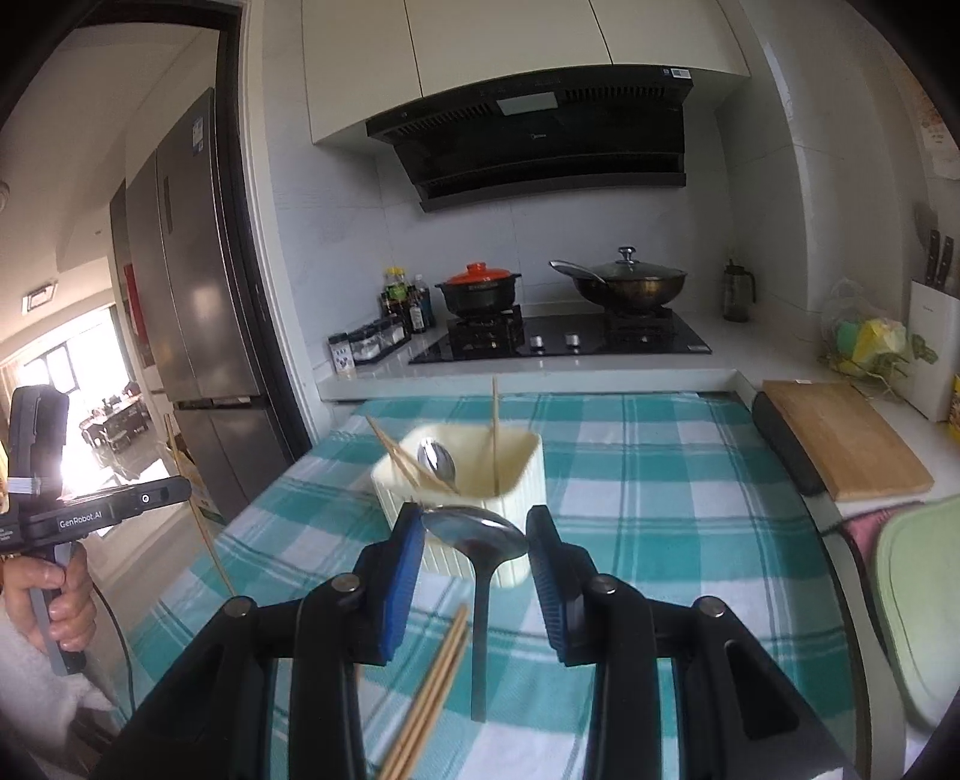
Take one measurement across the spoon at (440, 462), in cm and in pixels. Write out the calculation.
Physical span: about 5.6 cm
Endpoints: (419, 444), (455, 474)
Span in pixels = sqrt((455 - 419)^2 + (474 - 444)^2) = 47 px
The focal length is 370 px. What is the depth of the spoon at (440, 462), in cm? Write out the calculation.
Distance from the camera = focal length * physical span / span in pixels = 370 * 5.6 / 47 = 44.1 cm
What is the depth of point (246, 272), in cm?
77.6
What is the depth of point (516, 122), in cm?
81.4
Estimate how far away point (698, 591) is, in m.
0.29
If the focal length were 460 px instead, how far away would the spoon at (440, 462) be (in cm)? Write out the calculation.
Distance from the camera = focal length * physical span / span in pixels = 460 * 5.6 / 47 = 54.8 cm
